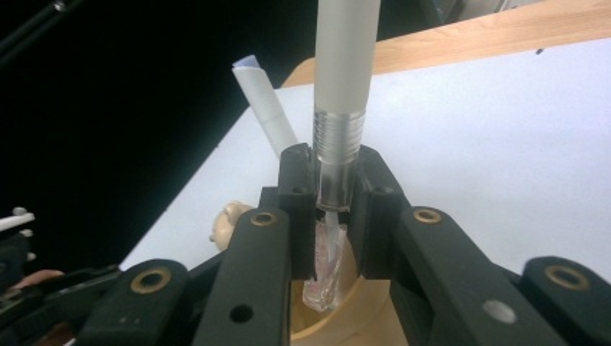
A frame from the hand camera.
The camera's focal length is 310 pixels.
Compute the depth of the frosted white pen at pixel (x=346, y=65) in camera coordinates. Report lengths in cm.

7.6cm

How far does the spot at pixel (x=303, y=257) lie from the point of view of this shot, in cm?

8.7cm

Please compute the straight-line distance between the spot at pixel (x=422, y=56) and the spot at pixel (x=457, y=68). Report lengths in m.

0.084m

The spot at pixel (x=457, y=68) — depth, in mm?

275mm

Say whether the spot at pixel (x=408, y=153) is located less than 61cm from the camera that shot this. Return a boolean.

true

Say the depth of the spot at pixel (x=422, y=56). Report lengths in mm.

350mm

